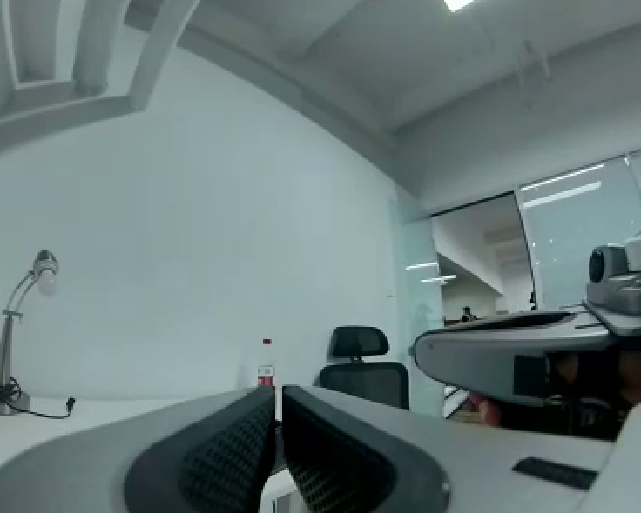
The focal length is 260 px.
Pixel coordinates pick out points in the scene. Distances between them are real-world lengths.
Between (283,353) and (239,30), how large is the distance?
2.30 metres

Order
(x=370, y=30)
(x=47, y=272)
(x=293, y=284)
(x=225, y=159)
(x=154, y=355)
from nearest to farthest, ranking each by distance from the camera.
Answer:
(x=47, y=272) < (x=154, y=355) < (x=225, y=159) < (x=293, y=284) < (x=370, y=30)

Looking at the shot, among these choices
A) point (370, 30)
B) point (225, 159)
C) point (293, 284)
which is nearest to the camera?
point (225, 159)

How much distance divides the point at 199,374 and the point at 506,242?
448.8 centimetres

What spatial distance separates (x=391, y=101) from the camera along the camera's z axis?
285.1 centimetres

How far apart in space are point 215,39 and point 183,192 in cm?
136.3

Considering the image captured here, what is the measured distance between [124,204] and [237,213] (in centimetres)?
48.6

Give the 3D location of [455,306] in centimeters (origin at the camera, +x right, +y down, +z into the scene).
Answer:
(246.5, 90.0, 459.1)

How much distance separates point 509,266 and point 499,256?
0.748 feet

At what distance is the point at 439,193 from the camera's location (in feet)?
9.62

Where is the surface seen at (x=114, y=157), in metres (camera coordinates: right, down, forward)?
(-0.755, -0.382, 0.762)

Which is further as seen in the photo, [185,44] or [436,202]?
[436,202]

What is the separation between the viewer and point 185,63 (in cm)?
106.8

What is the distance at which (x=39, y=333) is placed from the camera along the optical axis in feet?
1.64

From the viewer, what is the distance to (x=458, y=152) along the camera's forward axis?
9.348 ft

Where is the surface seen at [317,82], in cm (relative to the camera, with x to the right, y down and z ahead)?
(1.9, -160.9, 218.8)

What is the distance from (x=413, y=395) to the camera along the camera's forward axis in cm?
199.6

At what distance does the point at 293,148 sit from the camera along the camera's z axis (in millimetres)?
1524

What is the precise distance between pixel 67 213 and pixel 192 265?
1.613ft

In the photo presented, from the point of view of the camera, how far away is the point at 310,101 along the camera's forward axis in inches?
81.42

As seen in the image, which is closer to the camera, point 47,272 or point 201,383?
point 47,272

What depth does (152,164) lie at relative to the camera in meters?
0.88
